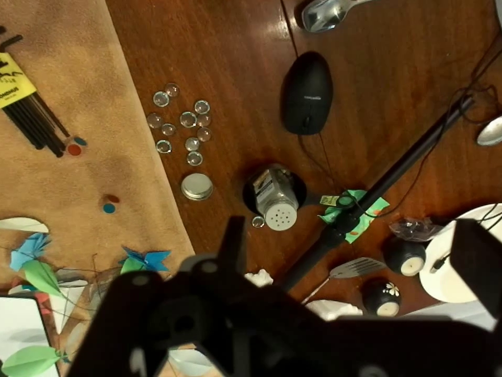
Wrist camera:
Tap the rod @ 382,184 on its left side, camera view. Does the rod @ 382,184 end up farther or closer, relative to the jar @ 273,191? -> farther
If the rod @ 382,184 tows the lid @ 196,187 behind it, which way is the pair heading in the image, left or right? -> right
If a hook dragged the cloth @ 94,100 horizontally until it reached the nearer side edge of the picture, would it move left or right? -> left
